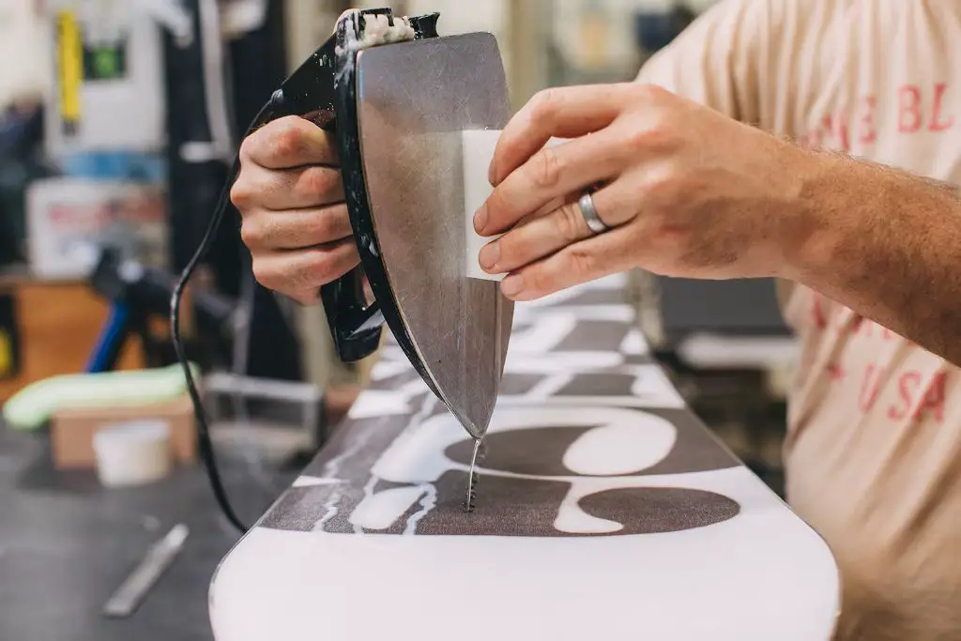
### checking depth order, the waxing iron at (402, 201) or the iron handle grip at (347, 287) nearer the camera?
the waxing iron

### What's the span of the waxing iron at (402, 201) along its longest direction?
approx. 22.9 centimetres

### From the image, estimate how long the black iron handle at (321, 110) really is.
approx. 18.3 centimetres

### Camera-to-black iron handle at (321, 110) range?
approx. 64.3 centimetres

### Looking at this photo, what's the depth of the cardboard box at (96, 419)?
approx. 131.9 centimetres

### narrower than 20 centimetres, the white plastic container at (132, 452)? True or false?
true

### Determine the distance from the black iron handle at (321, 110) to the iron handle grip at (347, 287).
approx. 12.7 centimetres

